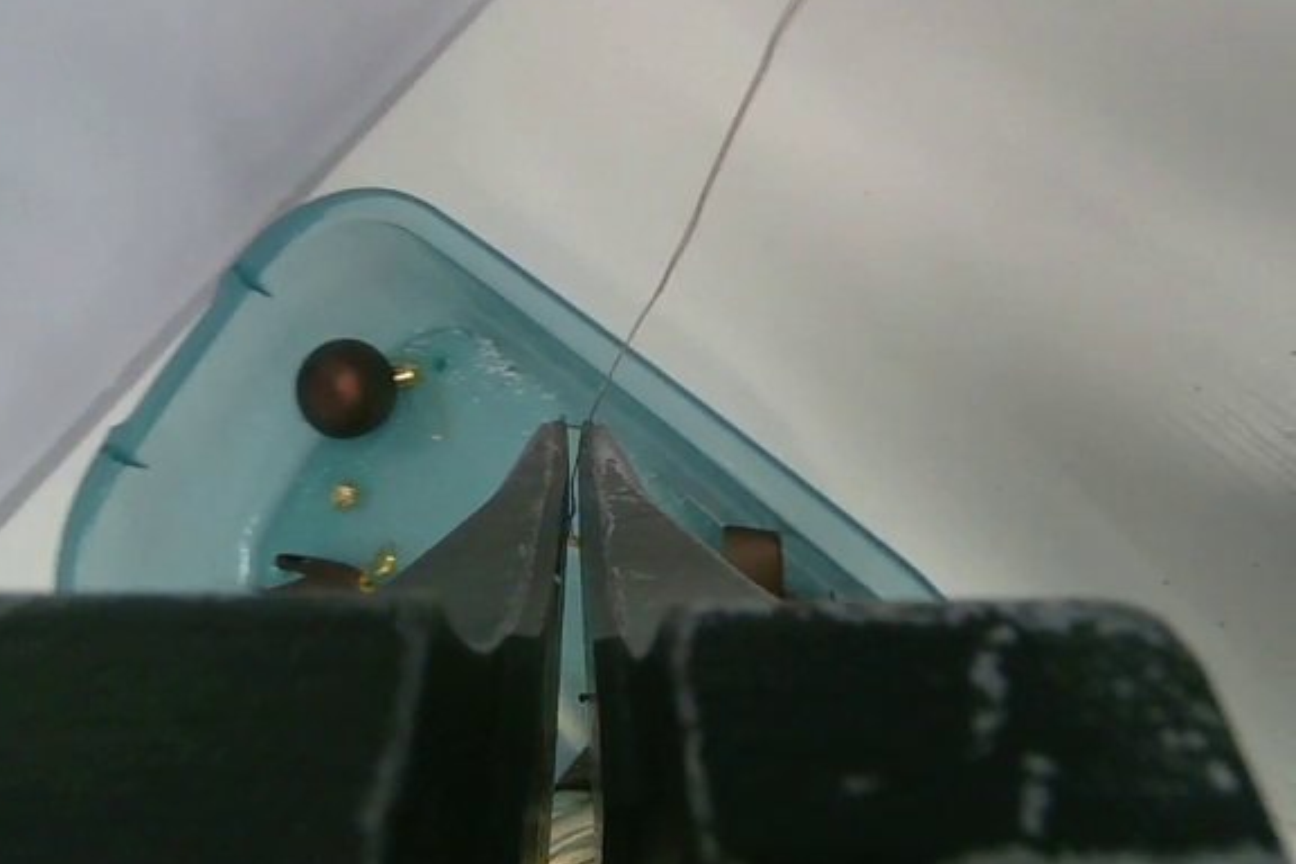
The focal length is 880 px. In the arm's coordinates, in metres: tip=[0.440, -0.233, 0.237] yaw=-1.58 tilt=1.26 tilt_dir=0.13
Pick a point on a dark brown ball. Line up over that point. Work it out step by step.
Dark brown ball: at (343, 379)
Spot straight below the gripper: (781, 549)
Error right in the picture ≈ -0.196 m
Error up in the picture ≈ 0.087 m
Picture right, in the arm's axes = (cos(yaw), sin(yaw)) = (cos(-1.58), sin(-1.58)) = (-0.009, -1.000)
Picture up, in the arm's axes = (-sin(yaw), cos(yaw)) = (1.000, -0.009)
Move = error right × picture right + error up × picture up = -0.196 × (-0.009, -1.000) + 0.087 × (1.000, -0.009) = (0.089, 0.195) m
Target = tip + move = (0.440, -0.233) + (0.089, 0.195) = (0.529, -0.038) m
Length of the move = √(0.089² + 0.195²) = 0.214 m
Lined up already (within 0.02 m)? 0.214 ≥ 0.02, so no
